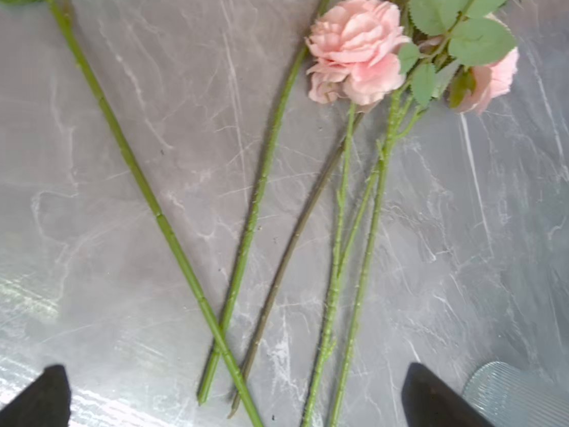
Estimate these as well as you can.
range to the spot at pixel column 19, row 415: 68 millimeters
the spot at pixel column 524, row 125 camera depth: 365 millimeters
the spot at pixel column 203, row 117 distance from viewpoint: 217 millimeters
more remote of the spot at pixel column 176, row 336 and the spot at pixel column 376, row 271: the spot at pixel column 376, row 271
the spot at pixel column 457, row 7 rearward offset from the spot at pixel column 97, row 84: 70 millimeters
